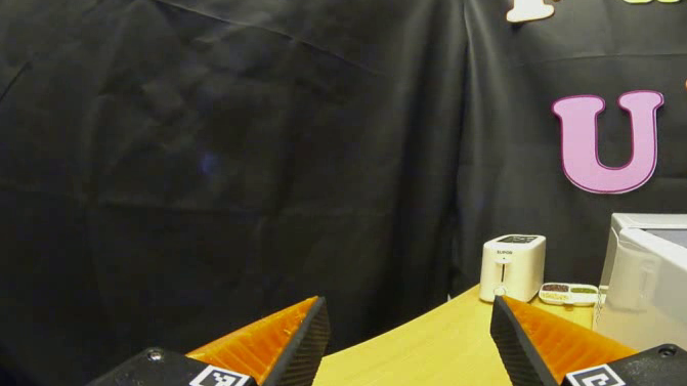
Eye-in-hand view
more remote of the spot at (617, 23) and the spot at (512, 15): the spot at (512, 15)
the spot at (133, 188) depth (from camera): 420 mm
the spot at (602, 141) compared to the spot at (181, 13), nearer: the spot at (181, 13)
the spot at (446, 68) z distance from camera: 886 mm
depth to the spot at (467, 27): 967 mm
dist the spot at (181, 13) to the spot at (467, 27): 964 mm
